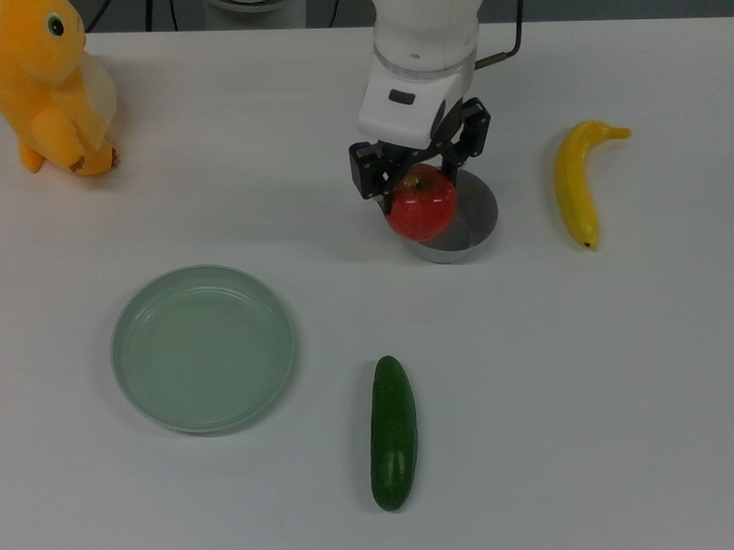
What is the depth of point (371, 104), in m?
0.67
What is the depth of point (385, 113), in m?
0.67
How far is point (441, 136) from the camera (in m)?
0.75
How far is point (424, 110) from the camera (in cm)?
66.4
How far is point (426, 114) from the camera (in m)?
0.66
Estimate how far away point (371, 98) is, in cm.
67.4
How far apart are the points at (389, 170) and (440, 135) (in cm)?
7.9
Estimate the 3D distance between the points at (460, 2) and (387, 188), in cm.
24.3
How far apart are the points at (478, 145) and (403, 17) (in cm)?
23.4
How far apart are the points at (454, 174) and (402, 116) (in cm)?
20.5
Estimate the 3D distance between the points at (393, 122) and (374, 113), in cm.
1.8
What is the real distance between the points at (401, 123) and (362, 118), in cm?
3.4
